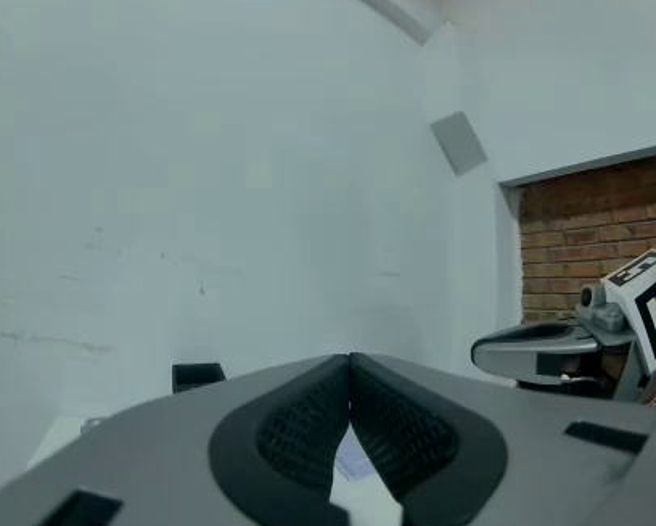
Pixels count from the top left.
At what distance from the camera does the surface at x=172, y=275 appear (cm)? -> Looks like 43.3cm.
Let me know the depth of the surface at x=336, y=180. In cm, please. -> Around 61.4cm.
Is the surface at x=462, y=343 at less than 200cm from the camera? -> yes
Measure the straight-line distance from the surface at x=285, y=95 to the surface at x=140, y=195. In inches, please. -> Best guess: 16.4in.
